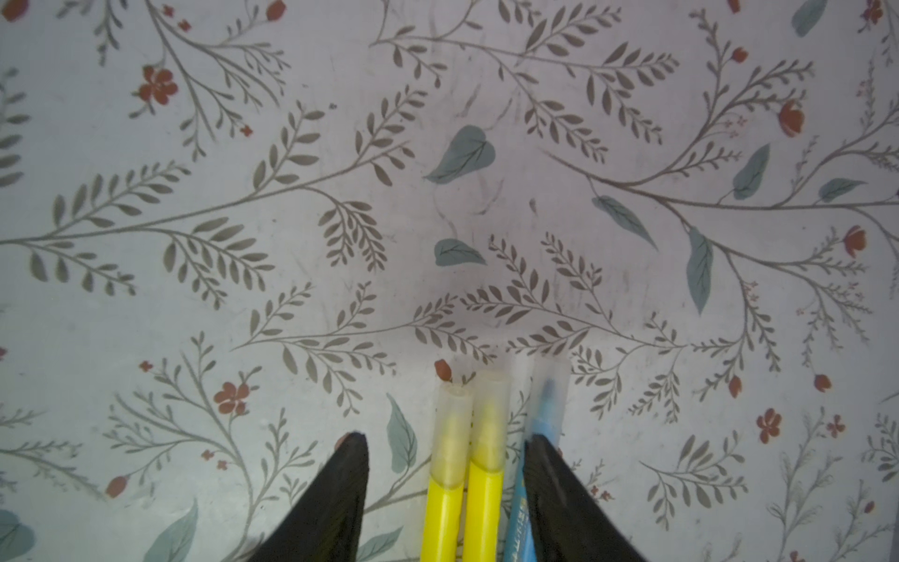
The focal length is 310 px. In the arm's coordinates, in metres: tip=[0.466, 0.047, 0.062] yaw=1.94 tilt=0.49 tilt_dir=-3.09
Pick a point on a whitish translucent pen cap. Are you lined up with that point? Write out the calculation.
Whitish translucent pen cap: at (452, 427)
Where the gripper would land: (431, 399)
Error right in the picture ~ 0.008 m
Error up in the picture ~ -0.009 m
Picture right, in the arm's axes = (cos(yaw), sin(yaw)) = (cos(1.94), sin(1.94)) = (-0.361, 0.933)
Picture up, in the arm's axes = (-sin(yaw), cos(yaw)) = (-0.933, -0.361)
Move = error right * picture right + error up * picture up = 0.008 * (-0.361, 0.933) + (-0.009) * (-0.933, -0.361) = (0.006, 0.011) m
Goal = tip + move = (0.466, 0.047) + (0.006, 0.011) = (0.472, 0.058) m
Distance to move = sqrt(0.006**2 + 0.011**2) = 0.013 m
Lined up (within 0.02 m)? 0.013 < 0.02, so yes
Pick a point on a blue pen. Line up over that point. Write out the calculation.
Blue pen: at (518, 529)
Where the gripper would land: (431, 399)
Error right in the picture ~ 0.040 m
Error up in the picture ~ -0.055 m
Picture right, in the arm's axes = (cos(yaw), sin(yaw)) = (cos(1.94), sin(1.94)) = (-0.361, 0.933)
Picture up, in the arm's axes = (-sin(yaw), cos(yaw)) = (-0.933, -0.361)
Move = error right * picture right + error up * picture up = 0.040 * (-0.361, 0.933) + (-0.055) * (-0.933, -0.361) = (0.037, 0.057) m
Goal = tip + move = (0.466, 0.047) + (0.037, 0.057) = (0.503, 0.104) m
Distance to move = sqrt(0.037**2 + 0.057**2) = 0.068 m
Lined up already (within 0.02 m)? 0.068 >= 0.02, so no
